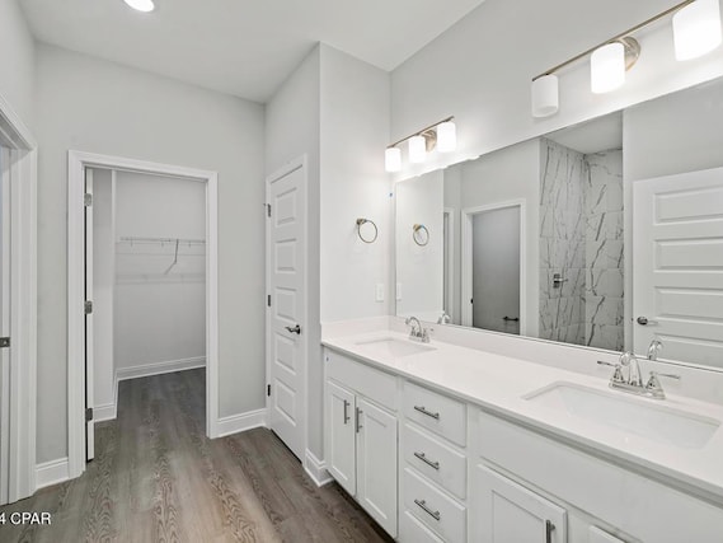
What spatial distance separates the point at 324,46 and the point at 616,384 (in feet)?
7.78

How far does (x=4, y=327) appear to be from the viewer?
1.98 m

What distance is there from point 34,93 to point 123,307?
9.03 feet

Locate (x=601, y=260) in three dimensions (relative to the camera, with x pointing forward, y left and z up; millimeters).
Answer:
(1460, -1001, 47)

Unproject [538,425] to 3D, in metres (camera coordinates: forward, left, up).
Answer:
(1.02, -0.51, -0.45)

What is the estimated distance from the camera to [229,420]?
2844mm

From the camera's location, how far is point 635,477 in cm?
84

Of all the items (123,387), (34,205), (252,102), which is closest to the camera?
(34,205)

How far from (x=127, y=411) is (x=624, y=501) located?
3.78 metres

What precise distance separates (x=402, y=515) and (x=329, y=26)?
261 centimetres

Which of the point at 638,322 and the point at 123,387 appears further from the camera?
the point at 123,387

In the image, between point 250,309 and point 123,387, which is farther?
point 123,387

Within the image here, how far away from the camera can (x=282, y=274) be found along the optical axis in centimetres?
268

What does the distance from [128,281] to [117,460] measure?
2508mm

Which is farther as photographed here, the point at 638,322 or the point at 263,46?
the point at 263,46

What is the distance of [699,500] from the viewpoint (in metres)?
0.76

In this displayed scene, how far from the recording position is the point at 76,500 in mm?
2032

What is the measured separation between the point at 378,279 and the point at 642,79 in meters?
1.67

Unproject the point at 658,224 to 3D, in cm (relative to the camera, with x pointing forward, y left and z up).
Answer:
(129, -109, 17)

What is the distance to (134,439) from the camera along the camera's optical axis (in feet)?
8.99

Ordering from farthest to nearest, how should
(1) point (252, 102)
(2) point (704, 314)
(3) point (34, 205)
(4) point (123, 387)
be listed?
(4) point (123, 387) > (1) point (252, 102) > (3) point (34, 205) > (2) point (704, 314)

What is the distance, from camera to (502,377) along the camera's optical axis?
1447 millimetres

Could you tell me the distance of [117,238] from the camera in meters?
4.23
